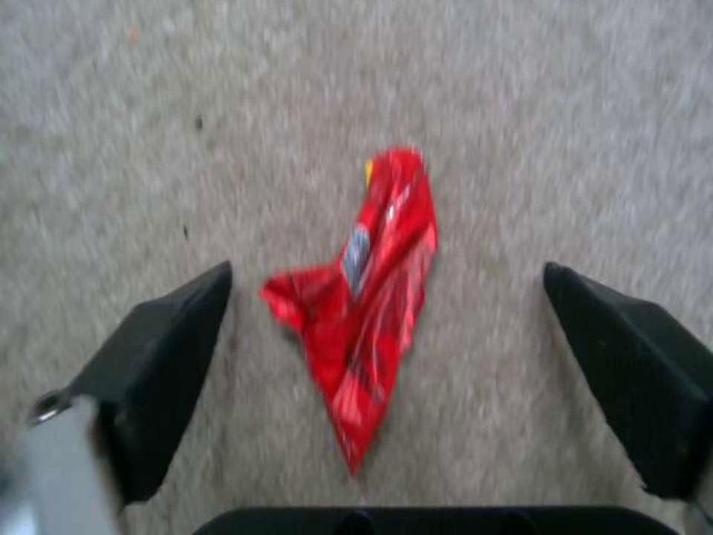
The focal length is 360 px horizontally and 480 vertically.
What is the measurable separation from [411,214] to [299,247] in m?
0.041

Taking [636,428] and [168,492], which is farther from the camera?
[168,492]

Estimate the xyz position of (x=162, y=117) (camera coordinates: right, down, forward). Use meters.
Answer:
(-0.078, -0.045, 0.140)

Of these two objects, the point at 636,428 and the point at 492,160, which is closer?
the point at 636,428

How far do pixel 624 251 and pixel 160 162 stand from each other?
0.578 feet

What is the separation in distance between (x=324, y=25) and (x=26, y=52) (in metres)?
0.122

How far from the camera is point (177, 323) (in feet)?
0.287

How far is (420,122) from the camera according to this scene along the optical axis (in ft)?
0.466

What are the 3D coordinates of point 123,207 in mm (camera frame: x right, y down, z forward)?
(-87, -17, 132)

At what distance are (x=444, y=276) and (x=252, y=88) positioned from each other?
0.307ft

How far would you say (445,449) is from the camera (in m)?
0.117

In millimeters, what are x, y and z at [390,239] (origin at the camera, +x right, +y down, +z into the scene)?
(10, -7, 121)

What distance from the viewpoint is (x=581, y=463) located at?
0.385ft

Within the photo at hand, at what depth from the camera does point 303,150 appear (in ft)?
0.455

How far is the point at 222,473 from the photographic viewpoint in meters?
0.114

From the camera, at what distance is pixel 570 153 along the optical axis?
0.141m

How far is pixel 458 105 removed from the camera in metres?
0.144

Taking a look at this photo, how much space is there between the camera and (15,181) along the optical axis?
0.436 ft

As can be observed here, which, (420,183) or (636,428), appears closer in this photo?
(636,428)

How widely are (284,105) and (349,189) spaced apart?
38 millimetres

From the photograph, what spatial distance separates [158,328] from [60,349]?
0.216 ft
